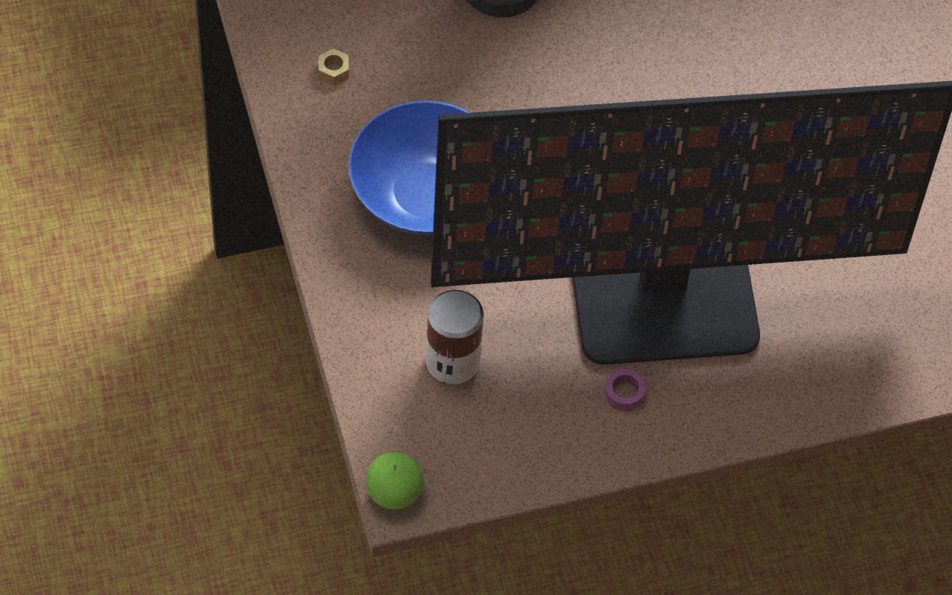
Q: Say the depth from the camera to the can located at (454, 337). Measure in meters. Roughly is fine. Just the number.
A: 3.4
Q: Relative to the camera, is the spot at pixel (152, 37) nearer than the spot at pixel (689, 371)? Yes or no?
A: no
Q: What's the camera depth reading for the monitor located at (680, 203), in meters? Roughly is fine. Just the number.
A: 3.4
